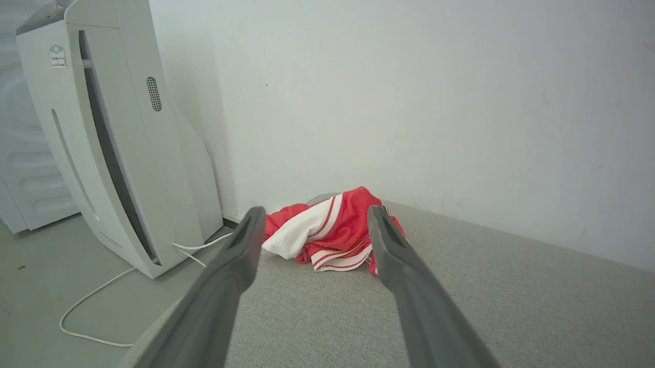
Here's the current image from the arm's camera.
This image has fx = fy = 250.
**Question:** Which has the larger distance to the camera, the white appliance at (133, 168) or the spot at pixel (476, 277)?
Options: the spot at pixel (476, 277) | the white appliance at (133, 168)
**Answer:** the white appliance at (133, 168)

**Question:** Compute the depth of the spot at pixel (60, 116) in camera coordinates.
Options: 58.2 cm | 89.9 cm | 138.8 cm | 37.7 cm
**Answer:** 58.2 cm

**Question:** How much distance separates the camera from the spot at pixel (495, 166)?
Options: 98.3 cm | 51.6 cm
**Answer:** 51.6 cm

**Question:** dist the white appliance at (133, 168) to the spot at pixel (476, 277)?
Options: 47.6 cm | 75.7 cm | 18.8 cm | 29.9 cm
**Answer:** 75.7 cm

**Question:** Depth to the spot at pixel (482, 79), please.
Options: 27.3 cm | 81.1 cm | 139.8 cm | 47.0 cm
**Answer:** 47.0 cm

**Question:** Looking at this photo, what's the depth of the spot at pixel (451, 145)?
Options: 24.7 cm | 11.3 cm | 5.1 cm | 54.2 cm
**Answer:** 54.2 cm

